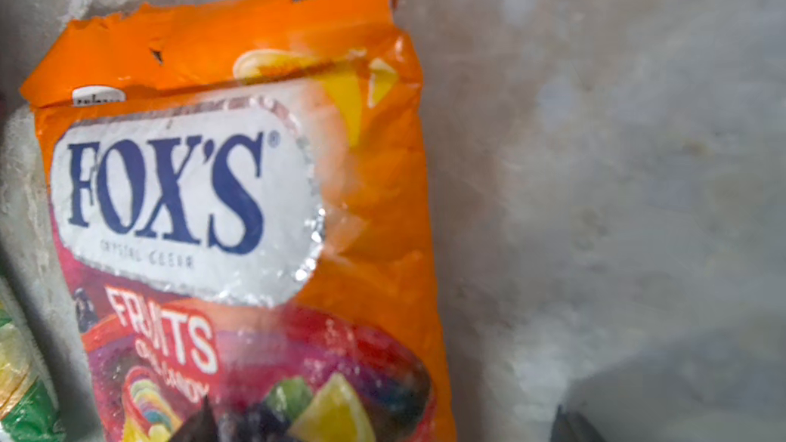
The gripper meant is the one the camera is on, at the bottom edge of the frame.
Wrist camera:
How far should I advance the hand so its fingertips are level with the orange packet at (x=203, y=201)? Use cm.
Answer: Approximately 1.9 centimeters.
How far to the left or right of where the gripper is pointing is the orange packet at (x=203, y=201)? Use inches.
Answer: 1.3 inches to the left or so.
